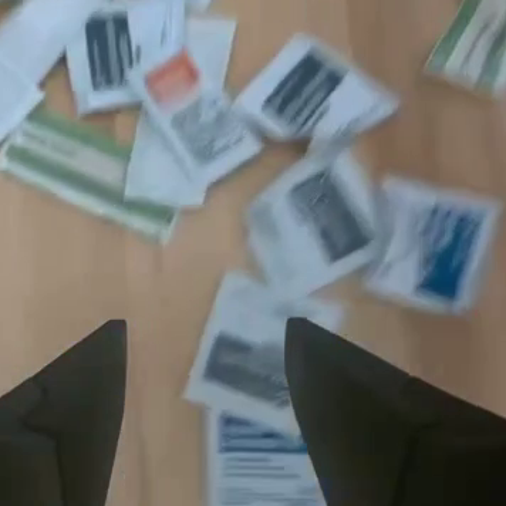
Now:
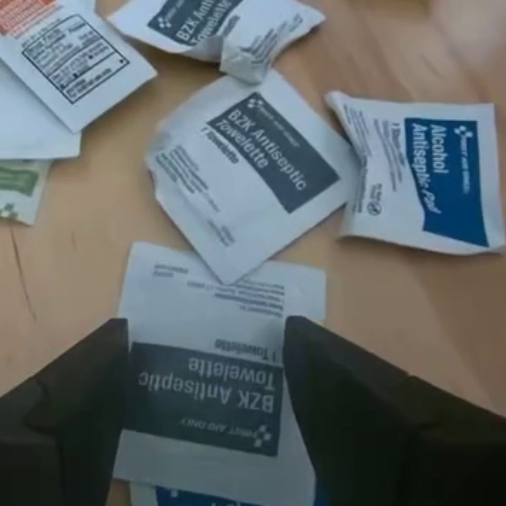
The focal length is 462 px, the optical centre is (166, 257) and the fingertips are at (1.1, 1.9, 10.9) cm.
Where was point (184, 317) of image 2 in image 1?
[251, 322]
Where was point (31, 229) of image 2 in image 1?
[167, 248]
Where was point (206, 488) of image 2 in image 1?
[251, 419]
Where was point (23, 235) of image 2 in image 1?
[161, 252]
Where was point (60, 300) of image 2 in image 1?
[179, 297]
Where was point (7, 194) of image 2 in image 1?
[154, 222]
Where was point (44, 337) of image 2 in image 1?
[167, 317]
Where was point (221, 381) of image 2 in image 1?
[266, 363]
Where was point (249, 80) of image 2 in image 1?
[326, 159]
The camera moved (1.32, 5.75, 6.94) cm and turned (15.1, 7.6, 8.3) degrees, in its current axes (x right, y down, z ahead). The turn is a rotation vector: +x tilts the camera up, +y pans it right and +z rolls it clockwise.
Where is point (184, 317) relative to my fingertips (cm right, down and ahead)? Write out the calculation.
Same point in image 1: (251, 322)
Lens distortion: small
Corrected for the turn = (251, 322) rotated by (-15.1, -7.6, -8.3) degrees = (211, 442)
Parallax in y = 442 - 317 = 125 px
Pixels from centre = 442 - 257 = 185 px
Depth = (focal length · move down - pixels from centre · move ahead) / parallax = (462 · 5.75 - 185 · 6.94) / 125 = (2656.5 - 1283.9) / 125 = 1372.6 / 125 = 11.0 cm
Right of the camera = (x - centre x) · depth / focal length = (184 - 166) · 11.0 / 462 = 0.4 cm
Down from the camera = (y - centre y) · depth / focal length = (317 - 257) · 11.0 / 462 = 1.4 cm
Offset = (right, down, depth) - fingertips = (0.4, 1.4, 11.0) - (1.1, 1.9, 10.9) = (-0.7, -0.5, 0.1) cm
Is that point where the fingertips would close? yes
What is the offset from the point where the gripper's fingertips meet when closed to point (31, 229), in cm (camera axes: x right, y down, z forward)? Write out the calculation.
Same point in image 1: (167, 248)
Lens distortion: small
Corrected for the turn = (167, 248) rotated by (-15.1, -7.6, -8.3) degrees = (112, 377)
Parallax in y = 377 - 229 = 148 px
Pixels from centre = 377 - 257 = 120 px
Depth = (focal length · move down - pixels from centre · move ahead) / parallax = (462 · 5.75 - 120 · 6.94) / 148 = (2656.5 - 832.8) / 148 = 1823.7 / 148 = 12.3 cm
Right of the camera = (x - centre x) · depth / focal length = (31 - 166) · 12.3 / 462 = -3.6 cm
Down from the camera = (y - centre y) · depth / focal length = (229 - 257) · 12.3 / 462 = -0.7 cm
Offset = (right, down, depth) - fingertips = (-3.6, -0.7, 12.3) - (1.1, 1.9, 10.9) = (-4.7, -2.6, 1.4) cm
Is that point where the fingertips would close? no
